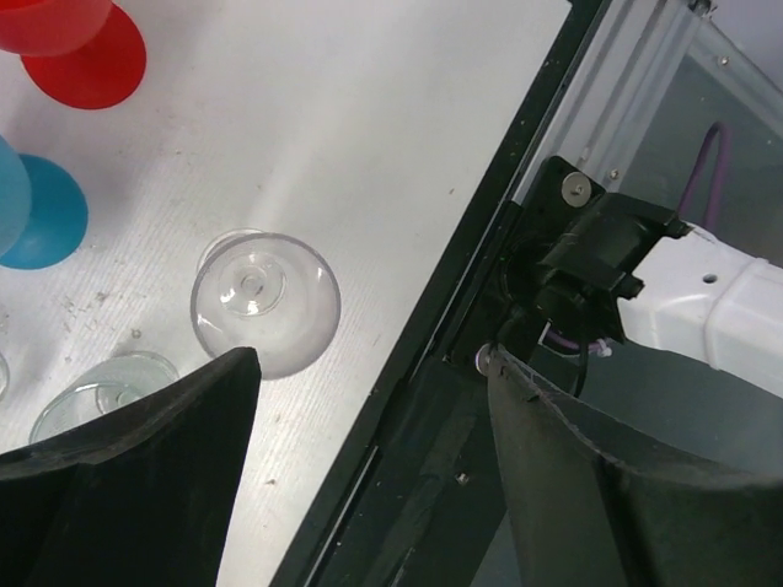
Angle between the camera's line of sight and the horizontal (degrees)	72
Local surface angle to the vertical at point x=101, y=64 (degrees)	77
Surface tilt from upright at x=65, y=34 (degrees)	2
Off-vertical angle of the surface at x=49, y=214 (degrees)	82
